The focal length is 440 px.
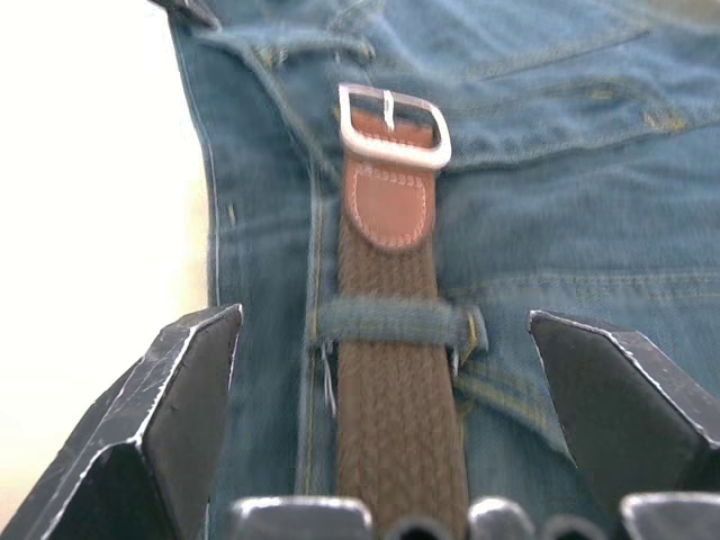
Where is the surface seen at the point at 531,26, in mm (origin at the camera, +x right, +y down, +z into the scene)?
(99, -141, 256)

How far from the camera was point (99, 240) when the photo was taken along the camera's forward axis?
6.52 inches

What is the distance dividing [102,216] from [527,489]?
0.578 ft

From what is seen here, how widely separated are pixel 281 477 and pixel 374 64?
0.610ft

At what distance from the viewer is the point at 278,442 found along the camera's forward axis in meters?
0.126

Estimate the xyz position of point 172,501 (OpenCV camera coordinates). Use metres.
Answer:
(-0.027, 0.034, 0.063)

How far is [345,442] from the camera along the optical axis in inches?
4.40

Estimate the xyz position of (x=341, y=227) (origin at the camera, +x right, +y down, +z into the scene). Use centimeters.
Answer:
(-0.7, -1.3, 14.9)

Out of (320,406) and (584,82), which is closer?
(320,406)

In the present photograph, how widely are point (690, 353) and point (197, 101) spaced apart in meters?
0.218

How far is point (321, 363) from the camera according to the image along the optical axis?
130 millimetres

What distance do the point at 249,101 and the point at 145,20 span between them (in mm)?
129

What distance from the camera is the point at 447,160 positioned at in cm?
16.6

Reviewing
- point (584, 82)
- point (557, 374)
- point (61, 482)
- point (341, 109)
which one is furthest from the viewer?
point (584, 82)

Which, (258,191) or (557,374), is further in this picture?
(258,191)

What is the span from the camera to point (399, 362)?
4.91 inches

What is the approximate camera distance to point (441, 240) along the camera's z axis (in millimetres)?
163

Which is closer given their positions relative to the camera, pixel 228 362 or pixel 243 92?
pixel 228 362

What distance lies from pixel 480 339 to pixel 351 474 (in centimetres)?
5.7

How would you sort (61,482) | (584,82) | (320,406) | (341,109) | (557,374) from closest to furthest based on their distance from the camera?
(61,482), (557,374), (320,406), (341,109), (584,82)

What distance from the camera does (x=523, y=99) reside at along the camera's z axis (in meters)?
0.210

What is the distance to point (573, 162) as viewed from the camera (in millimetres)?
184

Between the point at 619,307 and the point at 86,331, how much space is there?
0.578 ft
